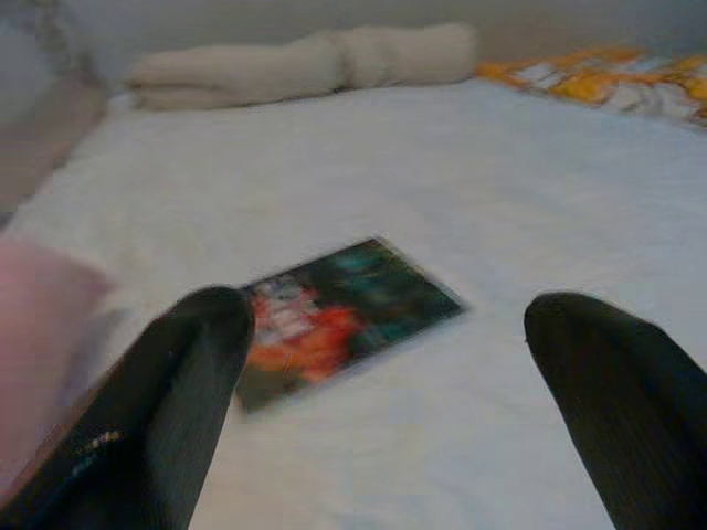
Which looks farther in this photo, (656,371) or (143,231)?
(143,231)

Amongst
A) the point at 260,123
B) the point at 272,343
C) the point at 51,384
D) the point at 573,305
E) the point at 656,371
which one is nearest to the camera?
the point at 656,371

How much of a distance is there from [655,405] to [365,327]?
12.60 inches

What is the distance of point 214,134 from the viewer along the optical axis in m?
0.847

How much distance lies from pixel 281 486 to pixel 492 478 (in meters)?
0.127

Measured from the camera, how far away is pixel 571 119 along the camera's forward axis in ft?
2.858

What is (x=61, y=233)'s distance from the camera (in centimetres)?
55.3

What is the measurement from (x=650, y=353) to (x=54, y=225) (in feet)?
2.175

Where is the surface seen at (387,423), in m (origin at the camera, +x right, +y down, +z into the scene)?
(0.020, 0.106, 0.306)

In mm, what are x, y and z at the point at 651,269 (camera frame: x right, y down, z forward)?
(295, 4, 456)

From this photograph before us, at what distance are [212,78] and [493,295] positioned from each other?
0.799 metres

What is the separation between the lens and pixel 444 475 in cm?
27.6

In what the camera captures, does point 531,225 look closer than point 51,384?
No

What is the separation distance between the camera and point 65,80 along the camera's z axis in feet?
3.081

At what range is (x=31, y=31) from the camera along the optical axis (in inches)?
34.15

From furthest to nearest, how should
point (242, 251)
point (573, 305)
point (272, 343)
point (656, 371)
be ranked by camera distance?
point (242, 251)
point (272, 343)
point (573, 305)
point (656, 371)

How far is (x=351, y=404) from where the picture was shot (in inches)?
12.57

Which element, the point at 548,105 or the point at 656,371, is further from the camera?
the point at 548,105

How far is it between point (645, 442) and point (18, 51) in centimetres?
108.2

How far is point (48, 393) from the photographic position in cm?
24.6

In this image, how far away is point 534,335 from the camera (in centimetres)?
10.1

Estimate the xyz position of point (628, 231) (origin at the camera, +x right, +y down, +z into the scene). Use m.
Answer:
(0.310, -0.040, 0.520)

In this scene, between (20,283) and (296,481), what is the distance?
205 millimetres
